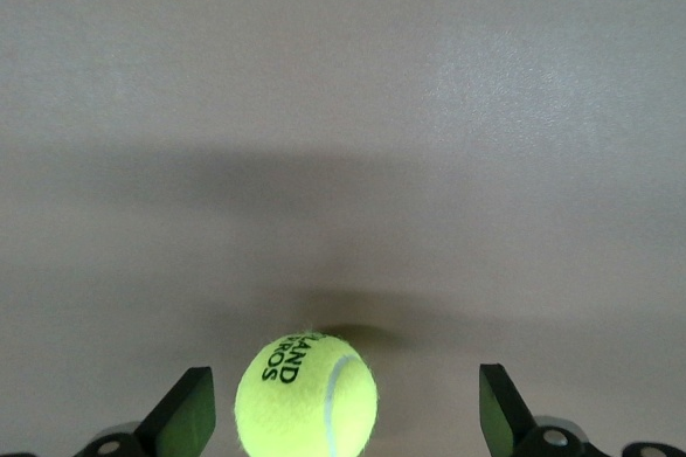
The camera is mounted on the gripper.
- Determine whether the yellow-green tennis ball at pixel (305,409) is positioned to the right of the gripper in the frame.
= nope
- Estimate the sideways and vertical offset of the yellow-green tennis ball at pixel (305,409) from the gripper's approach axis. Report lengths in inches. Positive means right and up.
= -0.8, -1.1
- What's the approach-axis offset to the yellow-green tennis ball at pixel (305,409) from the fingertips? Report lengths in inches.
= 0.9
